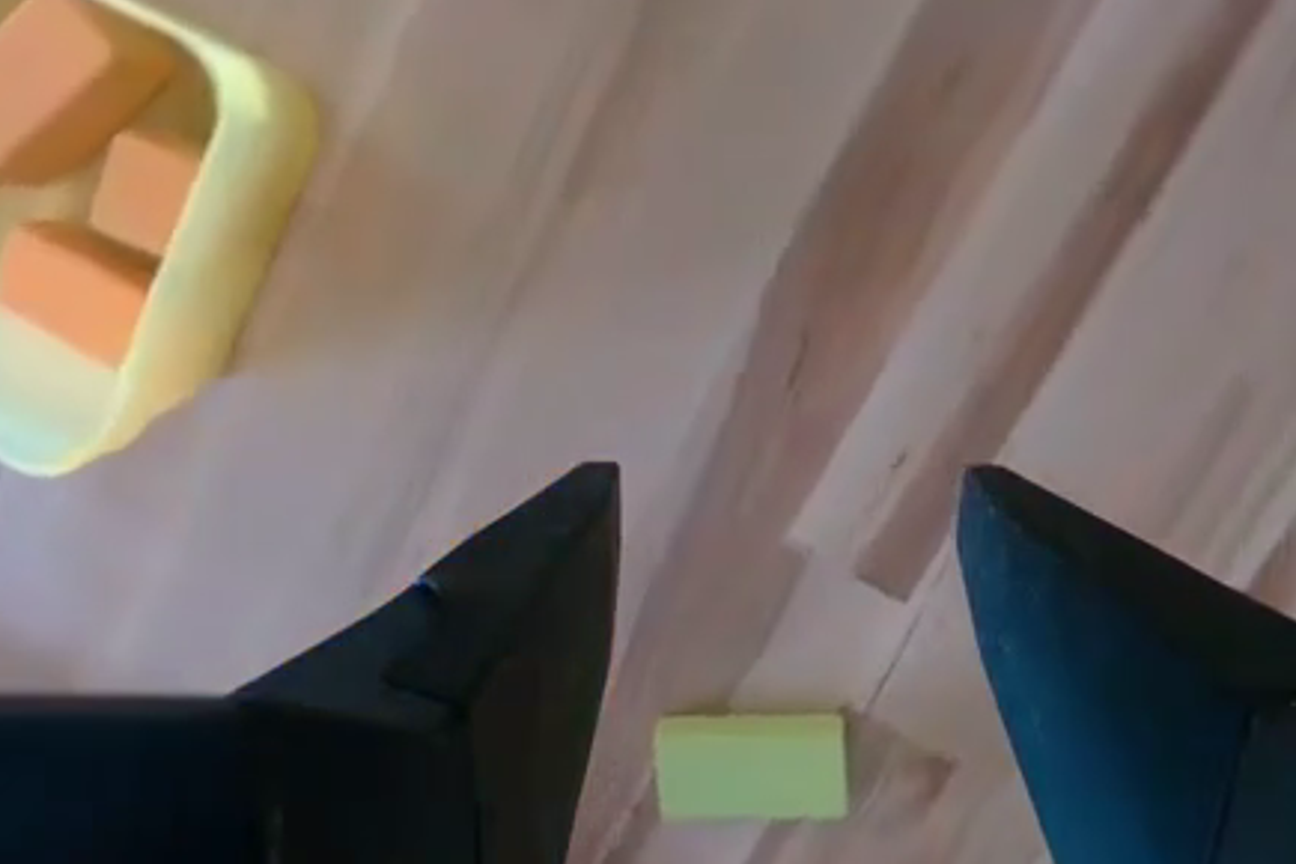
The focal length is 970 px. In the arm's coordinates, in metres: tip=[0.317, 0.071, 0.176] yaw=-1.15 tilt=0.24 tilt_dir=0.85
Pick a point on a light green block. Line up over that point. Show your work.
Light green block: pixel (749, 767)
Spot straight below the gripper: (818, 328)
Gap right in the image ≈ -0.022 m
Gap up in the image ≈ -0.142 m
Image right, in the arm's axes = (cos(yaw), sin(yaw)) = (cos(-1.15), sin(-1.15)) = (0.408, -0.913)
Image up, in the arm's axes = (-sin(yaw), cos(yaw)) = (0.913, 0.408)
Move = gap right · image right + gap up · image up = -0.022 · (0.408, -0.913) + (-0.142) · (0.913, 0.408) = (-0.139, -0.038) m
New position = tip + move = (0.317, 0.071) + (-0.139, -0.038) = (0.178, 0.033) m
Length of the move = √((-0.139)² + (-0.038)²) = 0.144 m
Lined up already (within 0.02 m)? 0.144 ≥ 0.02, so no
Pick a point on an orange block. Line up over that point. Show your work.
Orange block: pixel (28, 108)
Spot straight below the gripper: (818, 328)
Gap right in the image ≈ -0.224 m
Gap up in the image ≈ 0.067 m
Image right, in the arm's axes = (cos(yaw), sin(yaw)) = (cos(-1.15), sin(-1.15)) = (0.408, -0.913)
Image up, in the arm's axes = (-sin(yaw), cos(yaw)) = (0.913, 0.408)
Move = gap right · image right + gap up · image up = -0.224 · (0.408, -0.913) + 0.067 · (0.913, 0.408) = (-0.030, 0.232) m
New position = tip + move = (0.317, 0.071) + (-0.030, 0.232) = (0.287, 0.303) m
Length of the move = √((-0.030)² + 0.232²) = 0.234 m
Lined up already (within 0.02 m)? 0.234 ≥ 0.02, so no
